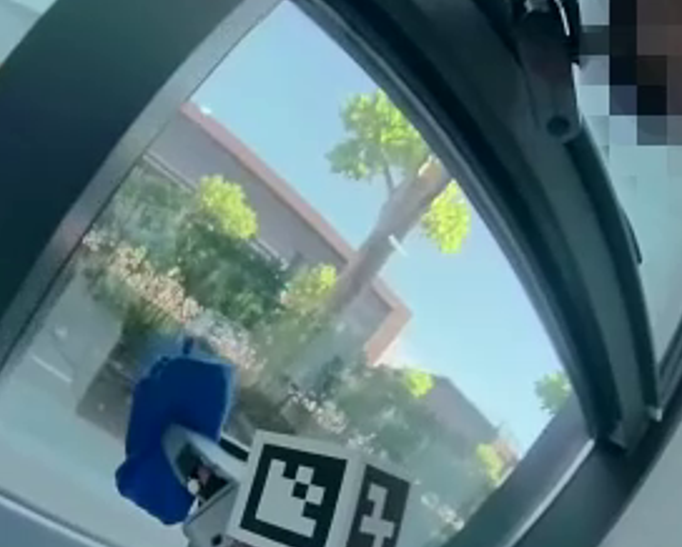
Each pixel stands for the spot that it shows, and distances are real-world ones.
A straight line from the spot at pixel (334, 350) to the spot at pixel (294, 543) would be 30 centimeters long.
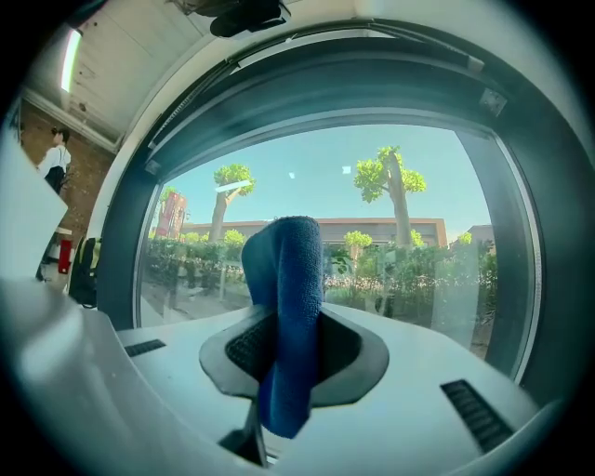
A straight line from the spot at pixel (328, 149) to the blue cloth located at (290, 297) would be 23 centimeters long.
